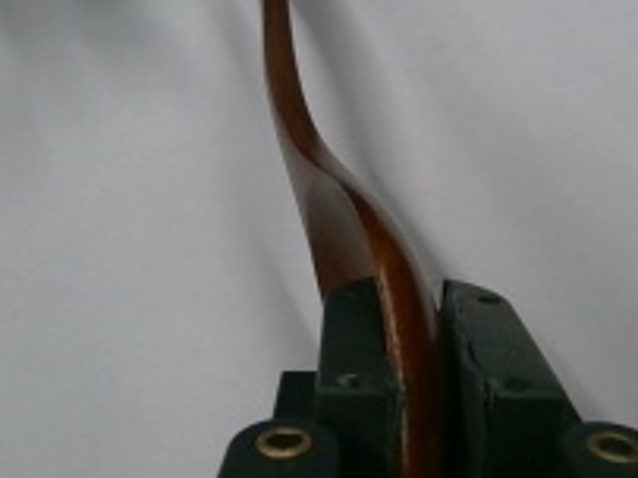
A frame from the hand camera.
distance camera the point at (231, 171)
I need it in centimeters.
The point at (231, 171) sits about 17.6 centimeters away.
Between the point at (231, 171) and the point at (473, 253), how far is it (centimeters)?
About 6.5 centimeters, straight-line.
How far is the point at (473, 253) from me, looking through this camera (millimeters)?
Roughly 150 millimeters.
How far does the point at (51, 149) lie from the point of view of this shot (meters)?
Looks like 0.192 meters.
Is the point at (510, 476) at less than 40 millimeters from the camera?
No
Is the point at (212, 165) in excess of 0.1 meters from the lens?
Yes
